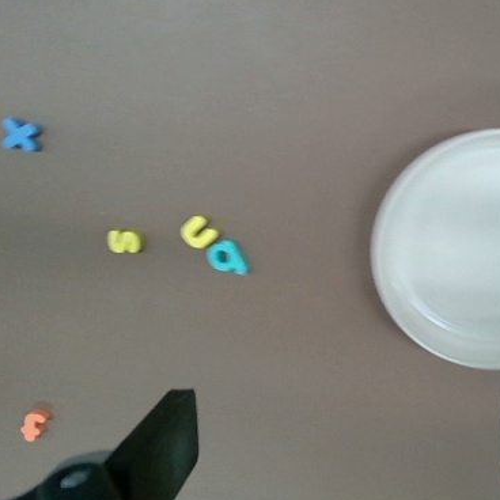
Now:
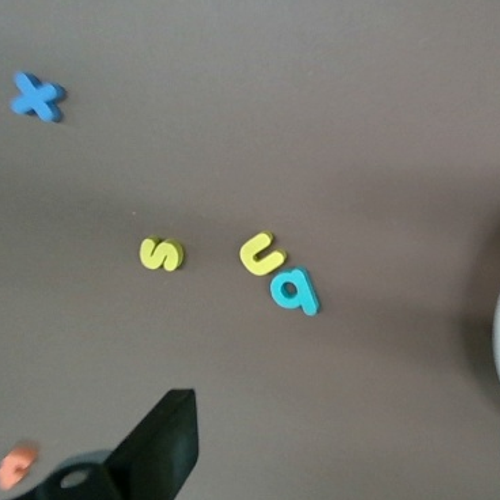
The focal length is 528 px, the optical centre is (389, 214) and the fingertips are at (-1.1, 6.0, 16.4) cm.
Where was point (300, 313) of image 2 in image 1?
[233, 274]
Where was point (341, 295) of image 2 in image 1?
[263, 256]
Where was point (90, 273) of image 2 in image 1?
[74, 263]
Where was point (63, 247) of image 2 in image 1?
[51, 246]
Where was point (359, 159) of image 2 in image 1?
[262, 151]
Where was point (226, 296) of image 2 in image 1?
[177, 268]
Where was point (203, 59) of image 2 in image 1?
[138, 92]
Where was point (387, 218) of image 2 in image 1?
[288, 192]
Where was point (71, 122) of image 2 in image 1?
[48, 150]
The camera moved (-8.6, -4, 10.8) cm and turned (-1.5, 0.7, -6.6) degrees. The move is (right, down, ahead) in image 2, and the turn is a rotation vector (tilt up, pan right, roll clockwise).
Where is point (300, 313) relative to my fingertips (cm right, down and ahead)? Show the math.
Same point in image 1: (233, 274)
Lens distortion: small
Without the rotation = (233, 274) rotated by (1.5, -0.7, 6.6) degrees = (221, 242)
Shift in x = 221 - 300 = -79 px
Pixels from centre = 221 - 389 = -168 px
Depth = (focal length · move right - pixels from centre · move ahead) / shift = (528 · (-8.6) - (-168) · 10.8) / (-79) = (-4540.8 - (-1814.4)) / (-79) = -2726.4 / (-79) = 34.5 cm
Right of the camera = (x - centre x) · depth / focal length = (300 - 389) · 34.5 / 528 = -5.8 cm
Down from the camera = (y - centre y) · depth / focal length = (313 - 214) · 34.5 / 528 = 6.5 cm
From the fingertips = (right, down, depth) - fingertips = (-5.8, 6.5, 34.5) - (-1.1, 6.0, 16.4) = (-4.7, 0.5, 18.1) cm
Would the fingertips close on that exact spot? no
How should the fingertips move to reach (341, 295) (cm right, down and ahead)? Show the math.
Same point in image 1: (263, 256)
Lens distortion: small
Without the rotation = (263, 256) rotated by (1.5, -0.7, 6.6) degrees = (253, 227)
Shift in x = 253 - 341 = -88 px
Pixels from centre = 253 - 389 = -136 px
Depth = (focal length · move right - pixels from centre · move ahead) / shift = (528 · (-8.6) - (-136) · 10.8) / (-88) = (-4540.8 - (-1468.8)) / (-88) = -3072 / (-88) = 34.9 cm
Right of the camera = (x - centre x) · depth / focal length = (341 - 389) · 34.9 / 528 = -3.2 cm
Down from the camera = (y - centre y) · depth / focal length = (295 - 214) · 34.9 / 528 = 5.4 cm
From the fingertips = (right, down, depth) - fingertips = (-3.2, 5.4, 34.9) - (-1.1, 6.0, 16.4) = (-2.1, -0.6, 18.5) cm
Would the fingertips close on that exact spot? no
